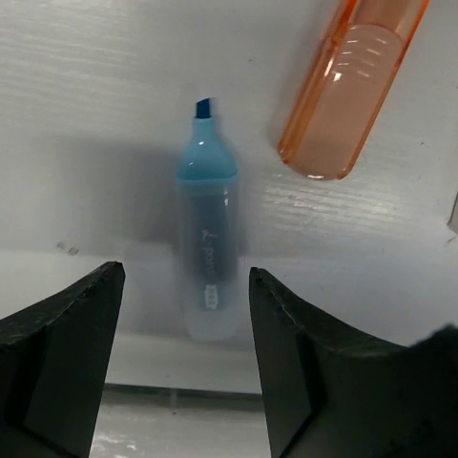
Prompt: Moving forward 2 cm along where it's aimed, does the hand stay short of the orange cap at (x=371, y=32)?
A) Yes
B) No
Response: A

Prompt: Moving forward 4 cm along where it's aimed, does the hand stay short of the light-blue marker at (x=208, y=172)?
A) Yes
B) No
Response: B

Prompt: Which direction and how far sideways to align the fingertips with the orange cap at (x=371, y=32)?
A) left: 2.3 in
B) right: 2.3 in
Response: B

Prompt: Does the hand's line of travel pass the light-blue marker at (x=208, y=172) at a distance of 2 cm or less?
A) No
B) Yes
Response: A

